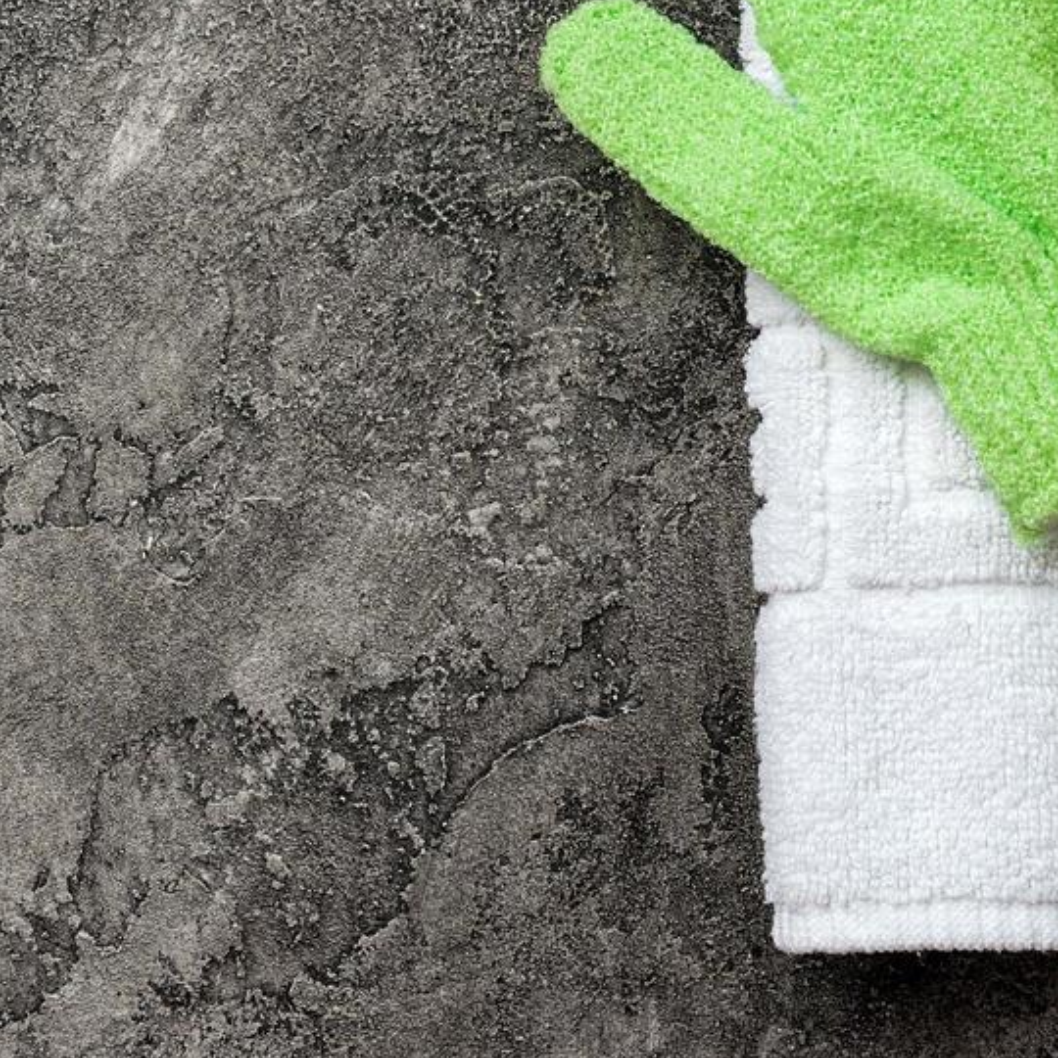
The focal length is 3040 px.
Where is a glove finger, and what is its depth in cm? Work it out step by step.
Position in the image: (769, 175)
Endpoints: (551, 36), (947, 294)
Apparent size = √((947 - 551)² + (294 - 36)²) = 473 px
Real size ≈ 9.2 cm
Distance = focal length · real size / apparent size = 3040 · 9.2 / 473 = 59.1 cm
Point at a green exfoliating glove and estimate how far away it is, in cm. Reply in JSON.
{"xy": [959, 4], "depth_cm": 59.0}
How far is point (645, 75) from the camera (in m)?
0.592
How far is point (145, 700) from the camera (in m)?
0.611
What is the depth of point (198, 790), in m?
0.610
